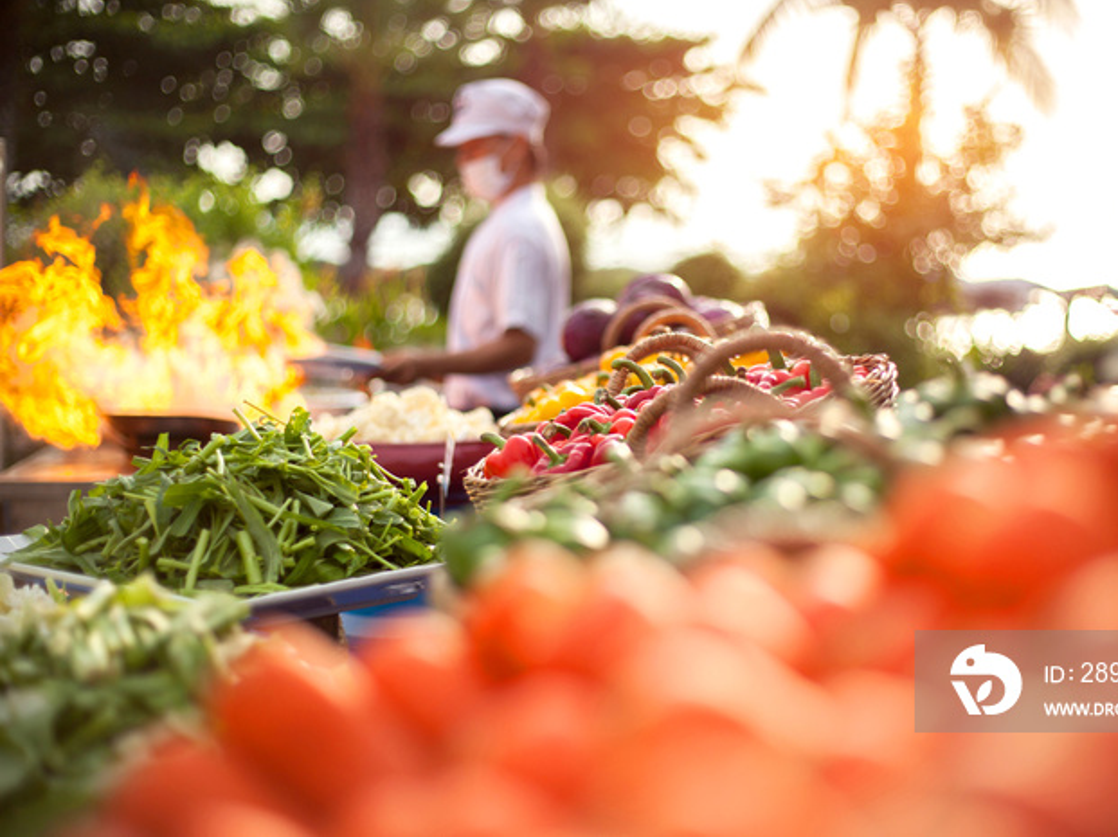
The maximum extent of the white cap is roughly 0.29 meters.
